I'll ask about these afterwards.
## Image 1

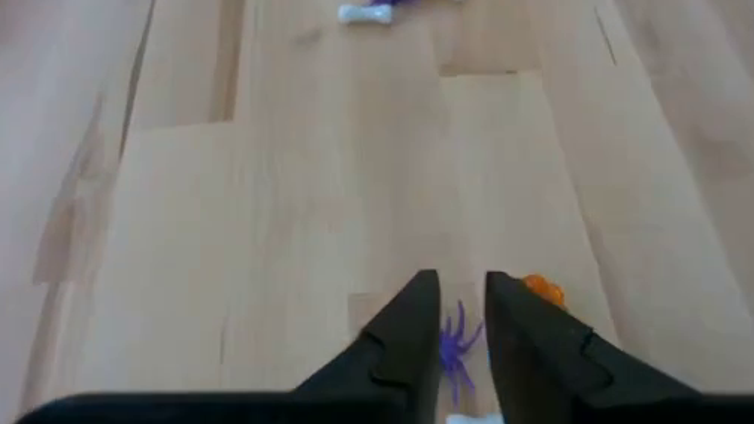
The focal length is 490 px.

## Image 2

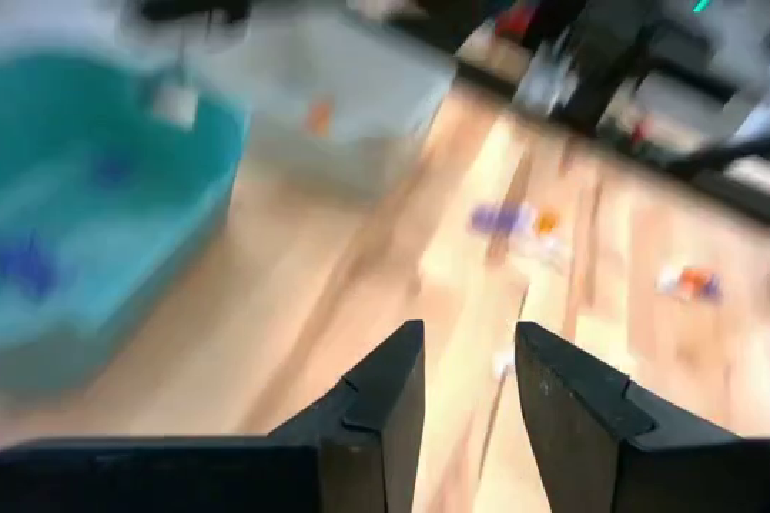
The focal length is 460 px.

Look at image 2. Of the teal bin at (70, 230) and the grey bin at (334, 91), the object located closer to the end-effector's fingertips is the teal bin.
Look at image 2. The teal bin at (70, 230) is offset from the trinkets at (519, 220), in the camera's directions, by 0.308 m left, 0.019 m down and 0.145 m back.
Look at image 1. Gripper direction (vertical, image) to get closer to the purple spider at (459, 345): down.
